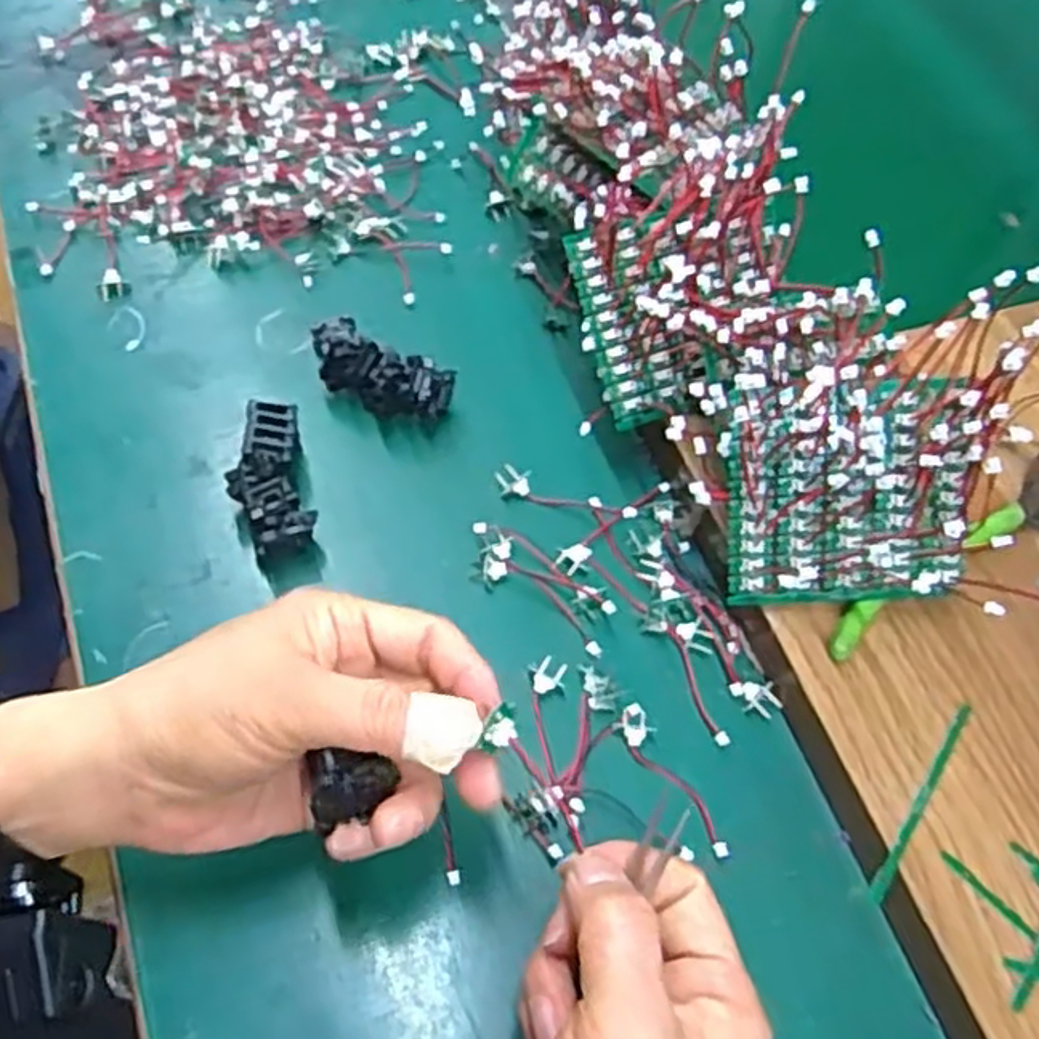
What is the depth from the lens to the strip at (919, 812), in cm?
35.6
